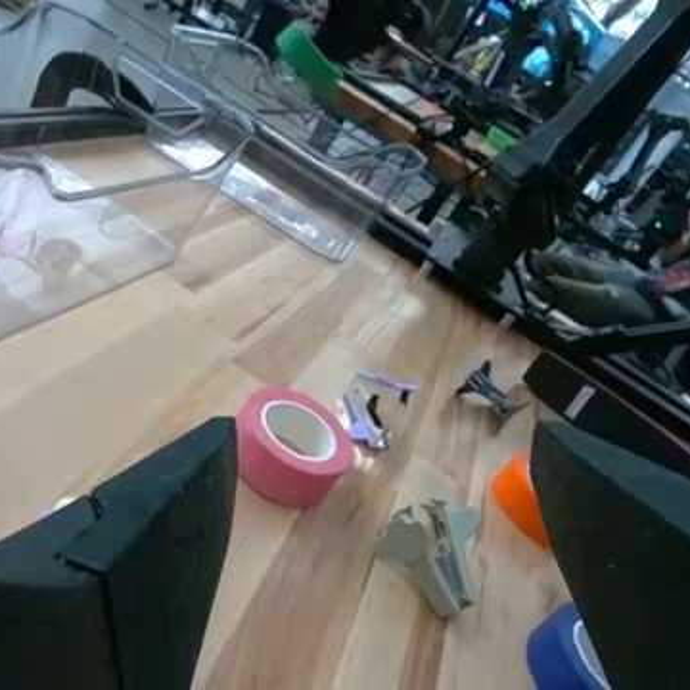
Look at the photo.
Q1. Measured side to side, is the pink tape roll located at (296, 449) larger than 3 cm?
A1. Yes

